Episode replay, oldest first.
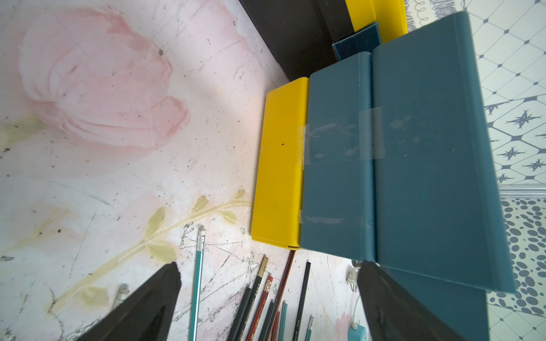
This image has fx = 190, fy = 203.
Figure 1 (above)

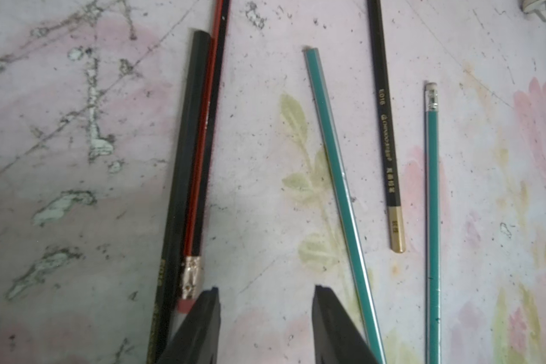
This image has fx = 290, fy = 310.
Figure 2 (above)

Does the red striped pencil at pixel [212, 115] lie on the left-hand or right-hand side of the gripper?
Left.
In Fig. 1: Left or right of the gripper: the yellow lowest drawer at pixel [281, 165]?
Right.
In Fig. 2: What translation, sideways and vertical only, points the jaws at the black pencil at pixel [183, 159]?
3.3cm left, 3.0cm up.
